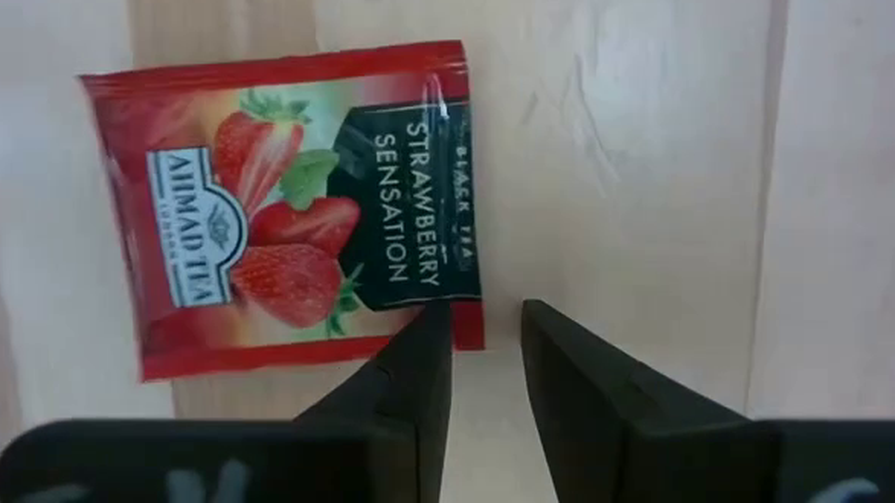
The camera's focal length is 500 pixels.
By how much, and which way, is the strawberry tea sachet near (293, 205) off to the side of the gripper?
Left by 4 cm

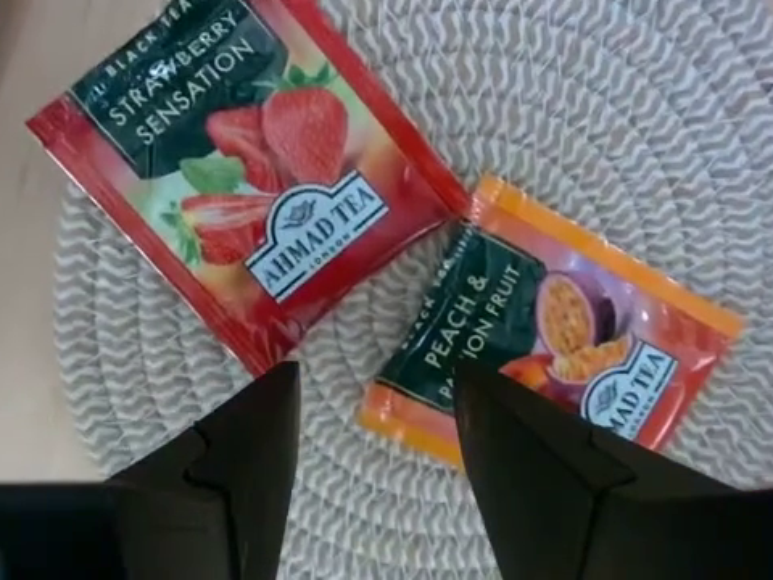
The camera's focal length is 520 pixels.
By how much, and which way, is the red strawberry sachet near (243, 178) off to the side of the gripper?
Left by 3 cm

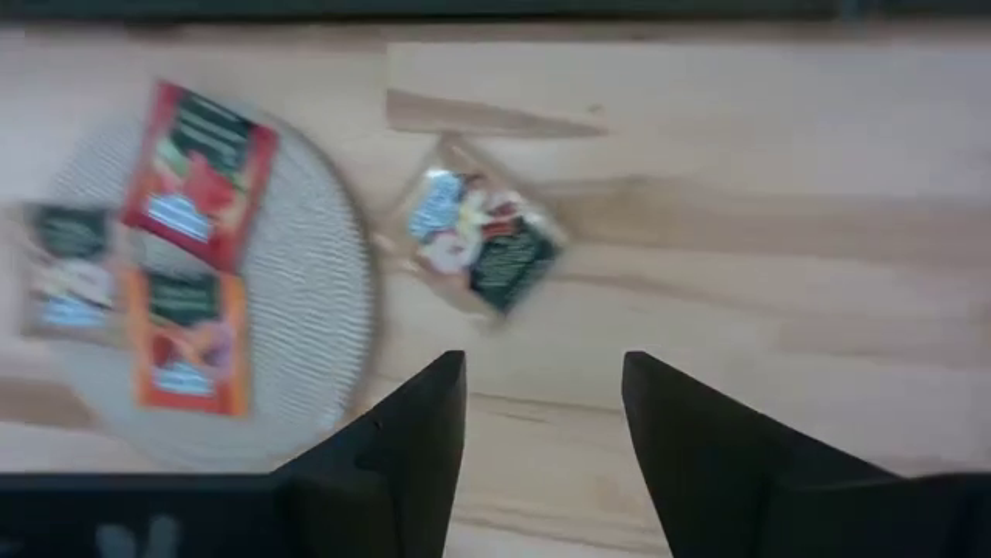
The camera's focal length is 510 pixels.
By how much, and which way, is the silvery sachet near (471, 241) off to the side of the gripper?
Left by 2 cm

